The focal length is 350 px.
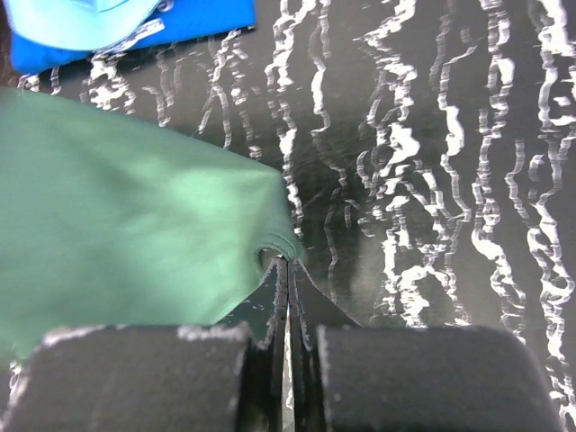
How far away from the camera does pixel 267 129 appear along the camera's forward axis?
1.297 ft

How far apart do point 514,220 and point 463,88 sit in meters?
0.149

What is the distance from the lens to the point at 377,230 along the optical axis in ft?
1.237

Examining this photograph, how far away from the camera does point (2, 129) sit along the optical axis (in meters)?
0.227

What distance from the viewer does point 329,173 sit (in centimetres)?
38.5

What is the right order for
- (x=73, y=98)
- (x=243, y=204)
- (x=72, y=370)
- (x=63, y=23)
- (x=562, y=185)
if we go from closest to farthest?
1. (x=72, y=370)
2. (x=243, y=204)
3. (x=562, y=185)
4. (x=63, y=23)
5. (x=73, y=98)

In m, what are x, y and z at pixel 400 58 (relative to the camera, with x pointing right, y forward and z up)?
(0.118, 0.382, 0.177)

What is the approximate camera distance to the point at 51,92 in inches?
16.88

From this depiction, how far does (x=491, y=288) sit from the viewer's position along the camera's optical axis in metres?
0.361

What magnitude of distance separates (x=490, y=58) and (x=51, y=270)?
0.447 meters

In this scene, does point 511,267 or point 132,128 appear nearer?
point 132,128

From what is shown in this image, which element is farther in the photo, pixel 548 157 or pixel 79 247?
pixel 548 157

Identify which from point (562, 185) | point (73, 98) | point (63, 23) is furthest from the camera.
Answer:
point (73, 98)

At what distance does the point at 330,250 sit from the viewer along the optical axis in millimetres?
382

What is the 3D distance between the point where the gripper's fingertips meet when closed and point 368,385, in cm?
11.4

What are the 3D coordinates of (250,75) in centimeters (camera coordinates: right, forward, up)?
(-4.7, 40.0, 16.5)

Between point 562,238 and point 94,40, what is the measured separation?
0.546 meters

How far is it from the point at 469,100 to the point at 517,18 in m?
0.100

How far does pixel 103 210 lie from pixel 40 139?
6.1 cm

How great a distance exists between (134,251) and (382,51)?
32.6 centimetres

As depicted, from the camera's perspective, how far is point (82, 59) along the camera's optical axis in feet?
1.395

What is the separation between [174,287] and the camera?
0.240 meters

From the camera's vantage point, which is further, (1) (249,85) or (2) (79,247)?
(1) (249,85)

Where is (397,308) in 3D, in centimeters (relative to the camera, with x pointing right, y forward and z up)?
(11.2, 37.1, -9.3)

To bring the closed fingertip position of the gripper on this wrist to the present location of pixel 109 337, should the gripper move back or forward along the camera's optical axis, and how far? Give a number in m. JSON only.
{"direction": "back", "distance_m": 0.115}

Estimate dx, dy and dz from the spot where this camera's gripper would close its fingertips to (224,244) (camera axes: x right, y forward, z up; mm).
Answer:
(-43, 88, 3)

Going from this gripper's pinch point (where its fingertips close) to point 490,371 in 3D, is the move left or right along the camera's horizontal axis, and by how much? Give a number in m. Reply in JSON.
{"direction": "right", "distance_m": 0.020}
